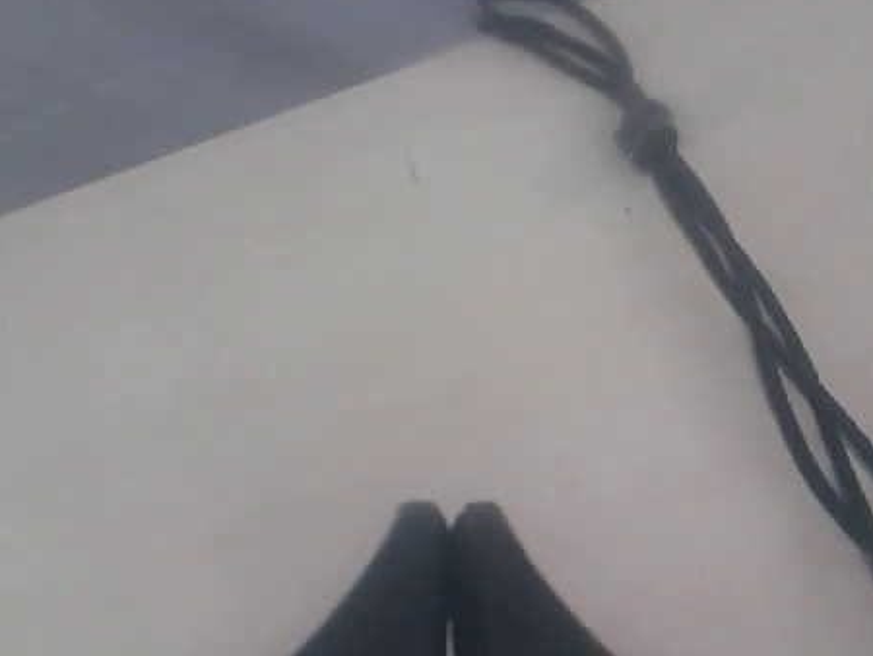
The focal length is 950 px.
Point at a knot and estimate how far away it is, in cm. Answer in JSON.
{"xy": [645, 136], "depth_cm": 50.5}
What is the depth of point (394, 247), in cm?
49.8
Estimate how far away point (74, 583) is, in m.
0.411
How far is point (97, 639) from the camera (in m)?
0.395
